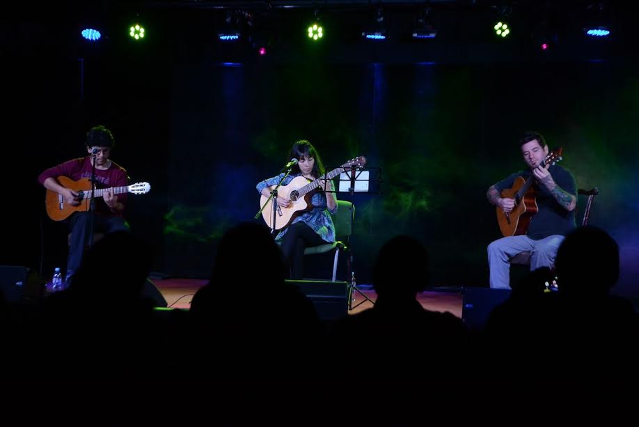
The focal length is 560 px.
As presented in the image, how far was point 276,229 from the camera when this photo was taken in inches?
223

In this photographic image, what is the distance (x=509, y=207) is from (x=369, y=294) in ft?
7.04

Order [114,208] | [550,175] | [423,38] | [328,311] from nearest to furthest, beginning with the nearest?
[328,311], [550,175], [114,208], [423,38]

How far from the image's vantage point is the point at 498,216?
5477 mm

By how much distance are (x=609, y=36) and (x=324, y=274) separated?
4.35 metres

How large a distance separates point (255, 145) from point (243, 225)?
5413 millimetres

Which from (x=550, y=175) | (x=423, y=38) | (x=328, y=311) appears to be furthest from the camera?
(x=423, y=38)

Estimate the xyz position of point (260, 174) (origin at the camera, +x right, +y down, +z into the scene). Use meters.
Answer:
(-0.76, -0.51, 7.31)

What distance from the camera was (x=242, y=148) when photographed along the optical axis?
7359 millimetres

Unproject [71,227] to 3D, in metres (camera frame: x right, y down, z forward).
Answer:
(-2.50, 0.14, 5.66)

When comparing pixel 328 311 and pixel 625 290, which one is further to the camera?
pixel 625 290

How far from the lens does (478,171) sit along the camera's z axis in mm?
6859

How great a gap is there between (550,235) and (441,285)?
2.29 metres

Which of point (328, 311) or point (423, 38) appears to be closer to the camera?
point (328, 311)

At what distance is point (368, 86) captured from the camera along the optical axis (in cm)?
706

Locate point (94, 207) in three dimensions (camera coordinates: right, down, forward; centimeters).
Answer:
(-207, -5, 518)

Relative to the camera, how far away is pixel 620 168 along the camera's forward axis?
21.8ft

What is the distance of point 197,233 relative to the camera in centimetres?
745

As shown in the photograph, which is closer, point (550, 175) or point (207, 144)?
point (550, 175)

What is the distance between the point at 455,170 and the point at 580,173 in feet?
4.77

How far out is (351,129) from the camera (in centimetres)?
711

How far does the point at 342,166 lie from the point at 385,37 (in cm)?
235

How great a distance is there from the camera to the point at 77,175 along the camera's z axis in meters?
5.81
